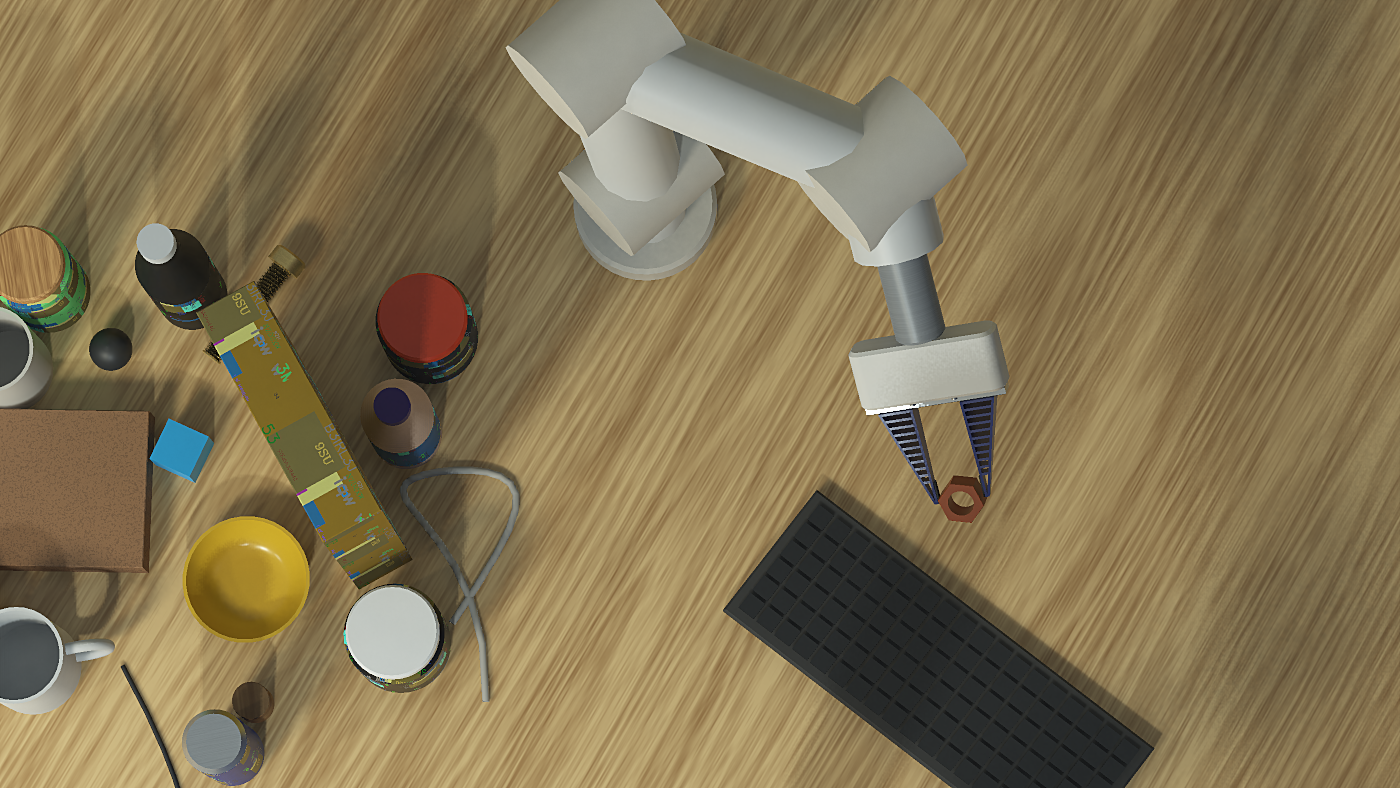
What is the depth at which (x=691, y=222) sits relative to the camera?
3.639 metres

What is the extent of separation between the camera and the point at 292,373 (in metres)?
3.348

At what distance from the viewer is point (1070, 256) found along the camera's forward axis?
3665mm

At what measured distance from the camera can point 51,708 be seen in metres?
3.601

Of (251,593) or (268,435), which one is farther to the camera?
(251,593)

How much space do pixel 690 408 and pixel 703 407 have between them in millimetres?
11

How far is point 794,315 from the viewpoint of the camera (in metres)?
3.660

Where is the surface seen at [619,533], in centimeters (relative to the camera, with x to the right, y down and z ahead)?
(-6.8, 11.9, 363.0)

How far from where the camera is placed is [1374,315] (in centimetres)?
365.3

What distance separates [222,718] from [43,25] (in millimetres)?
656

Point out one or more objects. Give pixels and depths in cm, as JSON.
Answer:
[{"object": "nut", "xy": [960, 511], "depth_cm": 338.8}, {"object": "can", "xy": [223, 747], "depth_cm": 347.0}]

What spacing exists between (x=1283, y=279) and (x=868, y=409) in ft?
1.602

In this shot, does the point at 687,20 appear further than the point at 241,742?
Yes

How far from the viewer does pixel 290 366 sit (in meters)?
3.349

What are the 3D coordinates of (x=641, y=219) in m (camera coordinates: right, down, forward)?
(-0.048, -0.143, 3.490)

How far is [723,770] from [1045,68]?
0.668 meters

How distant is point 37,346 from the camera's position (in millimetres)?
3584
